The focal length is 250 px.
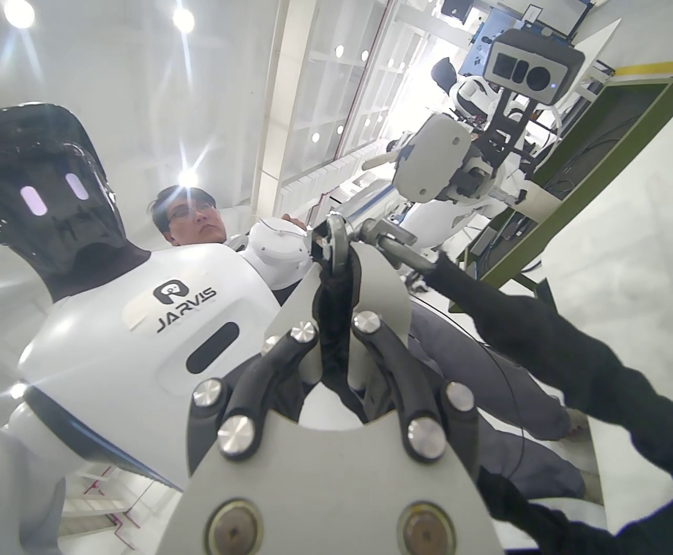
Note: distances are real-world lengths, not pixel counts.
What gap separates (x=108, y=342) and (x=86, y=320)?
0.138ft

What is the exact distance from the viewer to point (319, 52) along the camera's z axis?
4.259 meters

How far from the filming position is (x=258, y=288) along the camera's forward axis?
35.5 centimetres

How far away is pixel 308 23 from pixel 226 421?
497.8cm

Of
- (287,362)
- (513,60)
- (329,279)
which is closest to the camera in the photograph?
(287,362)

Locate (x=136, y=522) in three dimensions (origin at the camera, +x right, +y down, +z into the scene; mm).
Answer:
(-3172, 4047, 3532)

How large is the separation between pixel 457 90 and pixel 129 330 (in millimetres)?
2518

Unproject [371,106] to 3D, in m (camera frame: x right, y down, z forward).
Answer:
(0.931, -4.133, 6.303)

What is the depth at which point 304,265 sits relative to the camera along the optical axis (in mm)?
533

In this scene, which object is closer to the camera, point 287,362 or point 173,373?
point 287,362

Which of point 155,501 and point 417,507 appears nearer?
point 417,507

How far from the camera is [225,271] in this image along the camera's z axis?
0.332m

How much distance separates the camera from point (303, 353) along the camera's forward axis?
82 millimetres

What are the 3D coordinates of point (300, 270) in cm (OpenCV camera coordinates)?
(-7.3, 0.6, 53.3)

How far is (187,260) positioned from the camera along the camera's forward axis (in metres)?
0.327

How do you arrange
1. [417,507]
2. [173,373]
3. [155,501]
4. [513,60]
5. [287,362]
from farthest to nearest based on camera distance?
[155,501] > [173,373] > [513,60] > [287,362] > [417,507]

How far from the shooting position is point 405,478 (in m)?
0.050

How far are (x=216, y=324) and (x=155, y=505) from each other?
558.5cm

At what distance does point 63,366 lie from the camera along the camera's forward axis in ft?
0.732

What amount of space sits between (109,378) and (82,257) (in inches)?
8.39

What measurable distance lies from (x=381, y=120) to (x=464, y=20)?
2784mm

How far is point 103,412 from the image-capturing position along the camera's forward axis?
0.721 ft

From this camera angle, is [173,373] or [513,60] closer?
[513,60]
